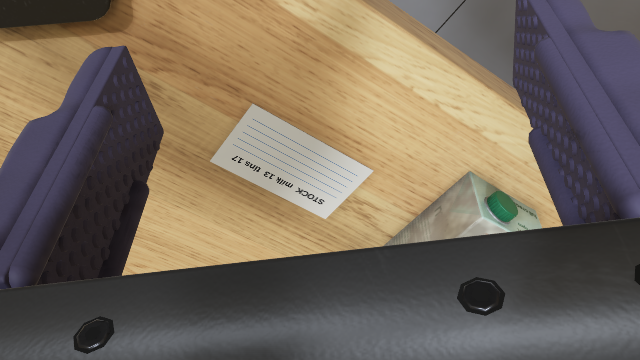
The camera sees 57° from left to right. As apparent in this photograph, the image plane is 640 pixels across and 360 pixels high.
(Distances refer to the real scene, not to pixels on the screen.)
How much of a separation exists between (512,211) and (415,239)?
9.6 cm

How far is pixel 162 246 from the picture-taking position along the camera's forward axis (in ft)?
1.992

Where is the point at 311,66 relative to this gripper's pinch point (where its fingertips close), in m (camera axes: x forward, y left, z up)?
(0.314, 0.008, 0.060)

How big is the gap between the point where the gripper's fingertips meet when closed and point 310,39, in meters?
0.308

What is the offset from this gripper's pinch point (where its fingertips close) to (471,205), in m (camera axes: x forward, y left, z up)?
(0.357, -0.130, -0.052)

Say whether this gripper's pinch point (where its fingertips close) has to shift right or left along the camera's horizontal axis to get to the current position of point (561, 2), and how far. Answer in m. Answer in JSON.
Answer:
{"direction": "right", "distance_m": 0.050}

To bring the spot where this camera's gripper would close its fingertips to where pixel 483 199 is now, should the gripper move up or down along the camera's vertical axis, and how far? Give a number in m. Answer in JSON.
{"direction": "down", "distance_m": 0.047}

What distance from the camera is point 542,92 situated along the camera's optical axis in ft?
0.408

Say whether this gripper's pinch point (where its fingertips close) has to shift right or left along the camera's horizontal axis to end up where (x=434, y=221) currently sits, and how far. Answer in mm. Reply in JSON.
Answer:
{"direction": "right", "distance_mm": 105}

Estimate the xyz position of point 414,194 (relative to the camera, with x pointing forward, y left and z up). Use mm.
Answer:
(555, -89, -14)

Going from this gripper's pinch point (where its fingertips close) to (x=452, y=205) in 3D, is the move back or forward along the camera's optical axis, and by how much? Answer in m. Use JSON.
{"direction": "forward", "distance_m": 0.379}

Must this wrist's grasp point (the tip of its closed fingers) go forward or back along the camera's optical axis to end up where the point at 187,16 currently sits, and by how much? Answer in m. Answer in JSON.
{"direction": "forward", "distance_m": 0.287}

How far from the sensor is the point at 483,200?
0.511m

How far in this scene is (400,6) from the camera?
1255 millimetres

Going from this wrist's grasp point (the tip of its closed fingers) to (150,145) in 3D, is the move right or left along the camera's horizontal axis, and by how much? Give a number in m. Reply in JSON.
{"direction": "left", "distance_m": 0.045}

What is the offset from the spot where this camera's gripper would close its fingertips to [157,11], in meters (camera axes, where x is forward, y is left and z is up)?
(0.284, 0.121, 0.095)

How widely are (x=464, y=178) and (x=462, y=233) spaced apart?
0.189 feet

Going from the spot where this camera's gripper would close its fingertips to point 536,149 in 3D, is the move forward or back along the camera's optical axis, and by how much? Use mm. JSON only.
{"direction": "back", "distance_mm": 24}

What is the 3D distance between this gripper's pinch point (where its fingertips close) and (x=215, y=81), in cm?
33.9
